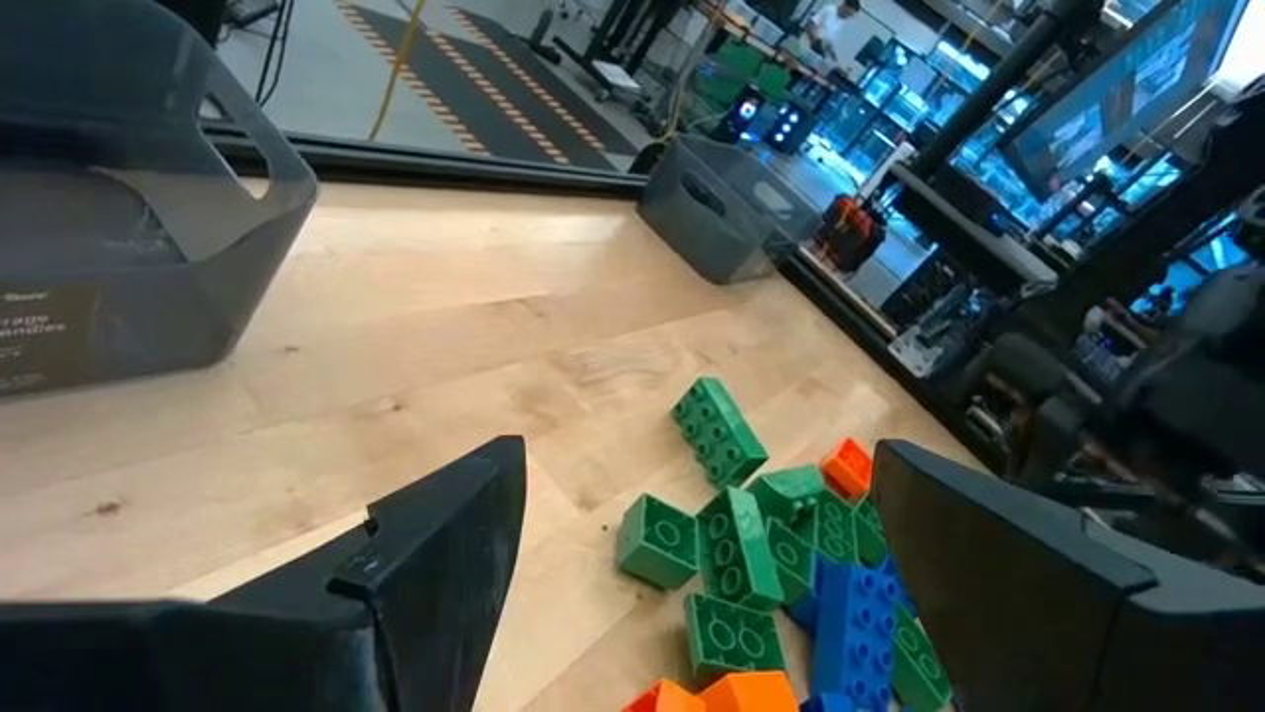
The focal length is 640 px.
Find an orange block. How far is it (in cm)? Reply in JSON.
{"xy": [844, 465], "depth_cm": 44.3}
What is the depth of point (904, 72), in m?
4.087
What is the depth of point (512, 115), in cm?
331.9
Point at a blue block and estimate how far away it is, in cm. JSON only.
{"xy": [858, 592], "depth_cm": 31.8}
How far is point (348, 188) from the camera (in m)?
0.395
